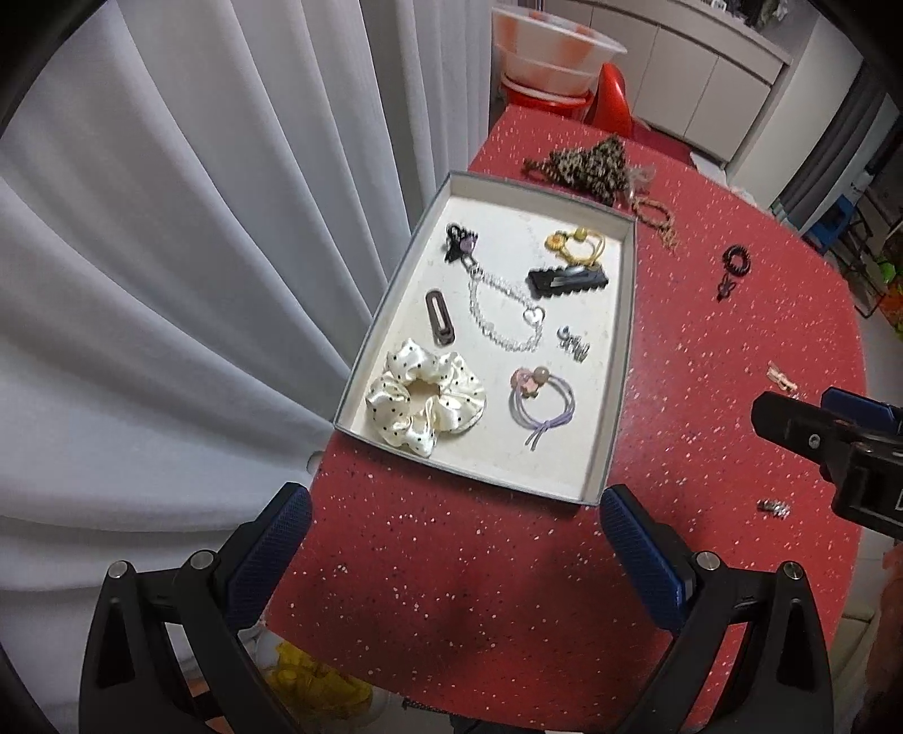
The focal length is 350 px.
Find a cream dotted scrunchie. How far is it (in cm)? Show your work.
Location: (459, 403)
Edges: (389, 354), (448, 432)
Apparent size = √((448 - 389)² + (432 - 354)²) = 98 px
Real size ≈ 7.4 cm
Depth = focal length × real size / apparent size = 350 × 7.4 / 98 = 26.4 cm
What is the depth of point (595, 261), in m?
0.318
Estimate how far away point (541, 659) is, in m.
0.225
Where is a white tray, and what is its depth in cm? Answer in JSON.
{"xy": [512, 217], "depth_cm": 34.4}
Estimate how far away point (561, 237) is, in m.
0.325
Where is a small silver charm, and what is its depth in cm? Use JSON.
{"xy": [575, 345], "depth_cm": 29.9}
